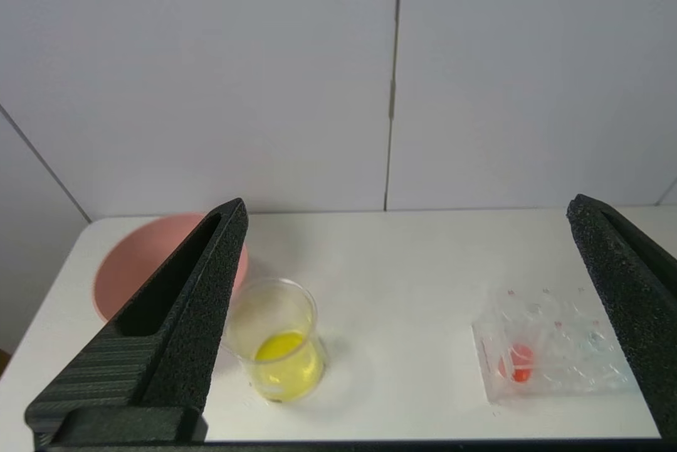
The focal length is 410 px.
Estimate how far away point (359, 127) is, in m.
0.454
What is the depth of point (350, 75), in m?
0.404
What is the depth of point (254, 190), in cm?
51.9
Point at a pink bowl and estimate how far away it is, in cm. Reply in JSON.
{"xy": [138, 255], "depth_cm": 44.5}
